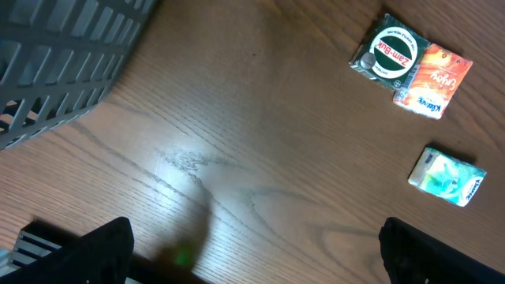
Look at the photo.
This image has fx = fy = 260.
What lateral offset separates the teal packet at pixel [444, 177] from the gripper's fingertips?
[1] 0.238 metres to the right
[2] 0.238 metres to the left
[1]
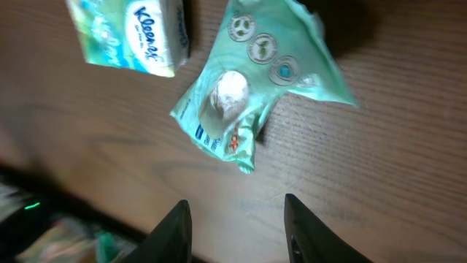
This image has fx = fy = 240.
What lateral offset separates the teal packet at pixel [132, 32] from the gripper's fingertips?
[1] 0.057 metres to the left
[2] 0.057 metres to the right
[1]
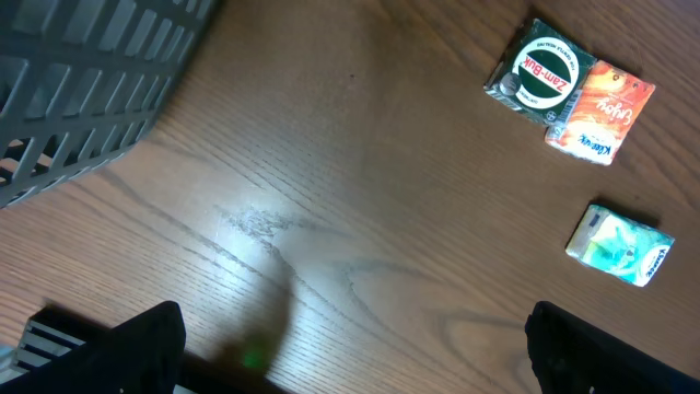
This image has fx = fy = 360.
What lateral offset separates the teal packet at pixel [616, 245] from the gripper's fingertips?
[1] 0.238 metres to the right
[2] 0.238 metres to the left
[1]
